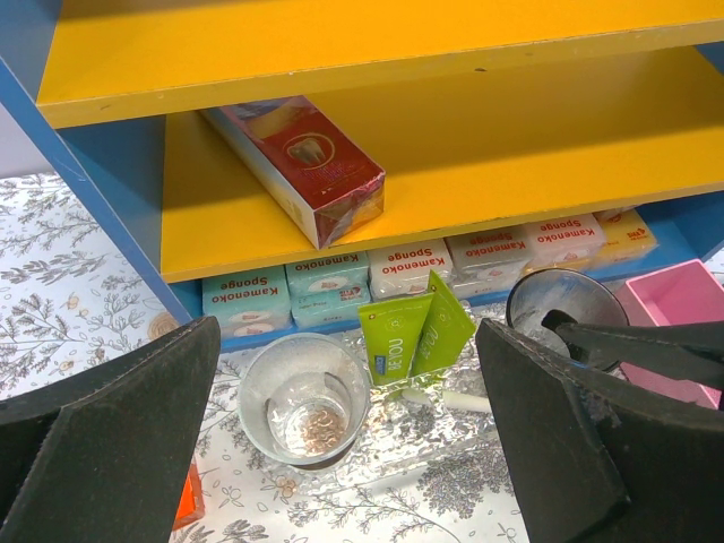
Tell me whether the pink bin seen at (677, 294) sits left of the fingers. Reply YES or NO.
NO

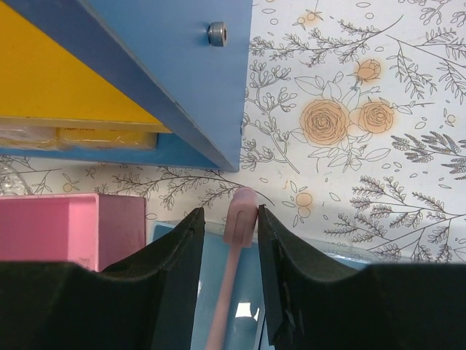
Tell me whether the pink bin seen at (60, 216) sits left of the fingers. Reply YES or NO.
YES

